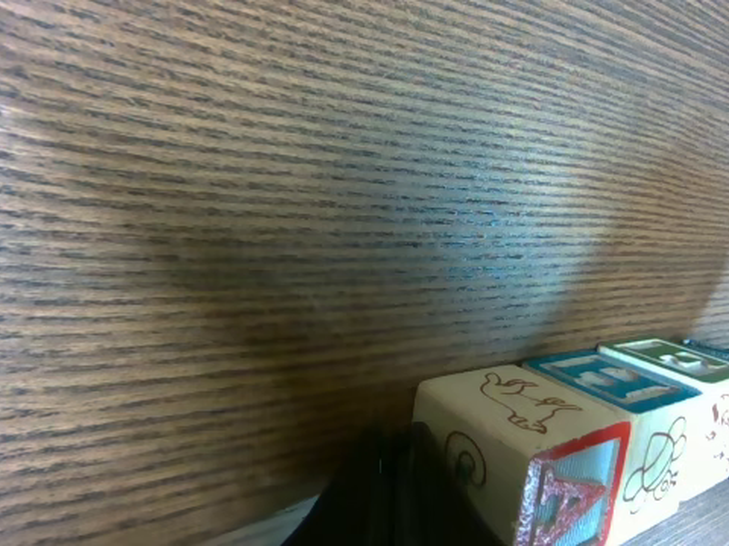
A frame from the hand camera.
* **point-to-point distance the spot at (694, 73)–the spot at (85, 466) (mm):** 167
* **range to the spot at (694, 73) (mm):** 131
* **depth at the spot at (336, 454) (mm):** 96
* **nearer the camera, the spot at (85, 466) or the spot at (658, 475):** spot at (85, 466)
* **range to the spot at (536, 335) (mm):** 119
